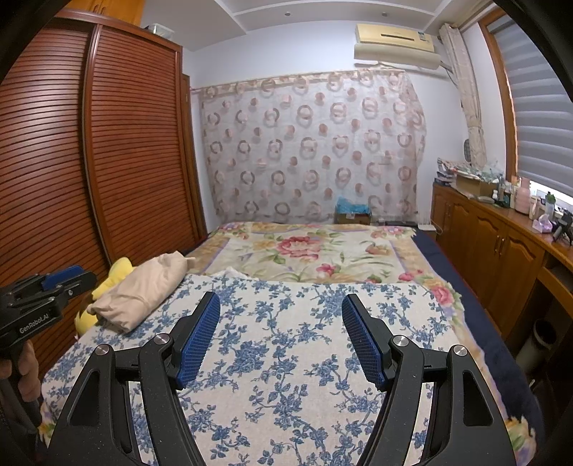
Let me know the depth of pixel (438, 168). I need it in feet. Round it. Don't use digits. six feet
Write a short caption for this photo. Two black gripper fingers reach over a cloth-covered surface in a room with wooden cabinets.
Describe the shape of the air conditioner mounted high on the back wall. It is a long horizontal box with a roughly rectangular outline.
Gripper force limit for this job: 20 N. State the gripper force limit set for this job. 20 N
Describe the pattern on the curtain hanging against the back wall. The curtain has rows of ring-like motifs on a pale background.
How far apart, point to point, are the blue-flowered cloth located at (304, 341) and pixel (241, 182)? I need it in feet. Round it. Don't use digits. seven feet
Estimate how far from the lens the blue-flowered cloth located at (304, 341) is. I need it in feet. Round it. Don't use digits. one foot
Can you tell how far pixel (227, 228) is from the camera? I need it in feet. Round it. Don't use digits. five feet
